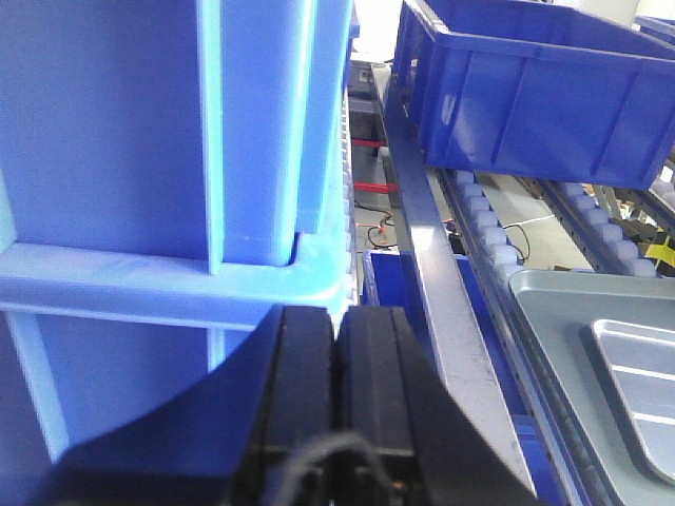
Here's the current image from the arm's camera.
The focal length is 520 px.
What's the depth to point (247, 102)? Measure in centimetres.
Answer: That's 18.0 centimetres.
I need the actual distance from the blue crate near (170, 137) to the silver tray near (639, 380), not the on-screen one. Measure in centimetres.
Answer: Around 39.7 centimetres, point to point.
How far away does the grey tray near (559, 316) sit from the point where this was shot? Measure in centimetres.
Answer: 46.2 centimetres from the camera.
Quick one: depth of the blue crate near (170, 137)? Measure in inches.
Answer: Roughly 7.2 inches.
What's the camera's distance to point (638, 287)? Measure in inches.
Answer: Somewhere near 19.8 inches.
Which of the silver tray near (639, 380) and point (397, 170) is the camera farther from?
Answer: Point (397, 170) lies farther out.
